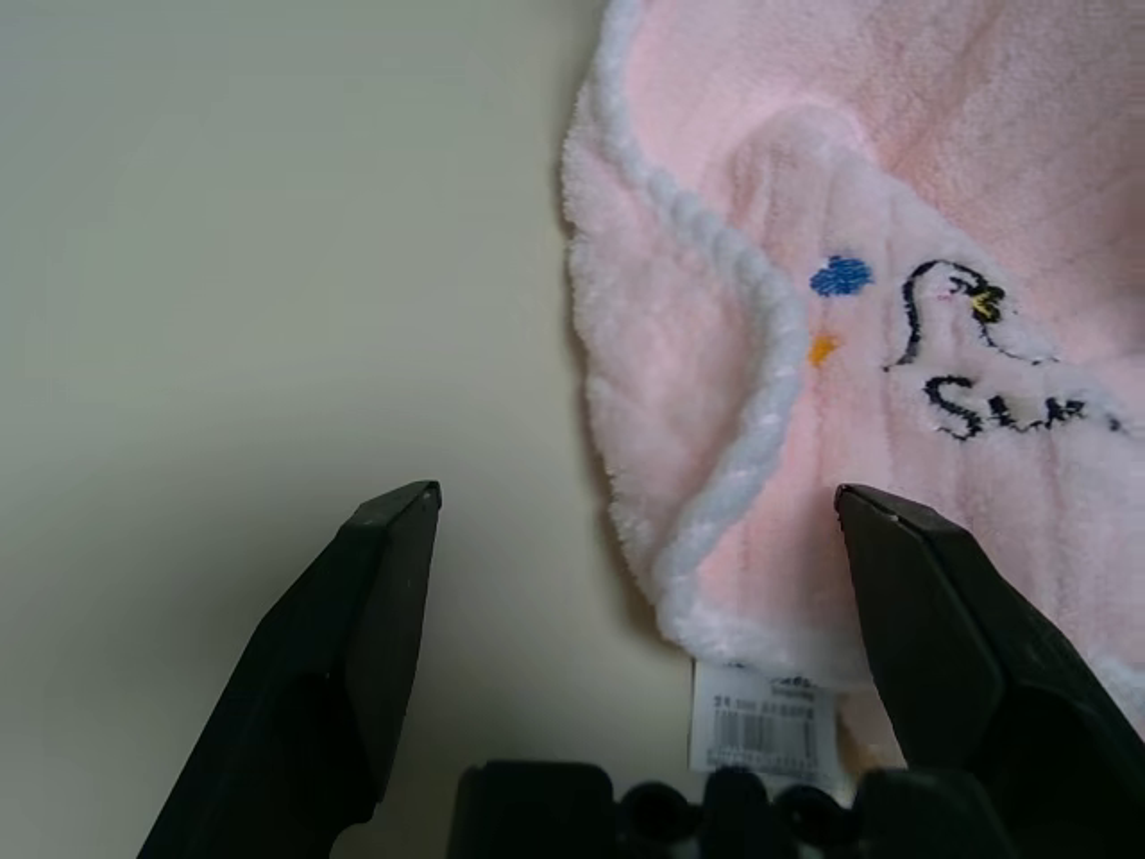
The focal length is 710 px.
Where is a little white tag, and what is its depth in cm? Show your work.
Location: (768, 725)
Edge pixels: (691, 722), (837, 738)
Size in pixels = √((837 − 691)² + (738 − 722)²) = 147 px
Actual size ≈ 2.5 cm
Depth = focal length × actual size / size in pixels = 710 × 2.5 / 147 = 12.1 cm
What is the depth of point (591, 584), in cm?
12.6
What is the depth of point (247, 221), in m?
0.147
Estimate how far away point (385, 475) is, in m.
0.125
